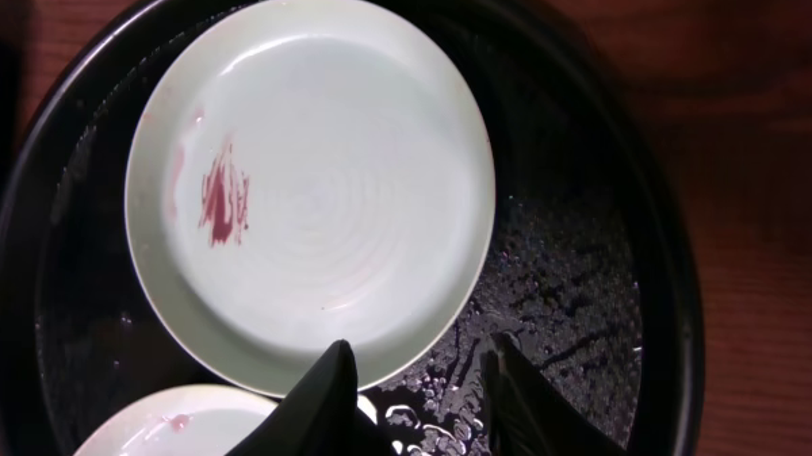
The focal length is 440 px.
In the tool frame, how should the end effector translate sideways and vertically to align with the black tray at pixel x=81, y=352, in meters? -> Go 0.185 meters left and 0.104 meters down.
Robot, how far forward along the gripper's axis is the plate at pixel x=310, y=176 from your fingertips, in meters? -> 0.132 meters along the approach axis.
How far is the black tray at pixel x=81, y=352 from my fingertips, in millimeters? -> Something like 243 millimeters.
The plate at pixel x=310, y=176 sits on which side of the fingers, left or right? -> My answer: left.
